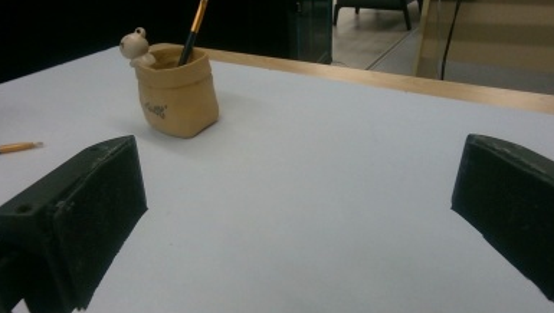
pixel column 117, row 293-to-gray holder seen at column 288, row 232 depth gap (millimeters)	not in this picture
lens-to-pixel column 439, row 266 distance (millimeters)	185
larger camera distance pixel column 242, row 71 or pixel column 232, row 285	pixel column 242, row 71
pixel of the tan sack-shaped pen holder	column 176, row 92
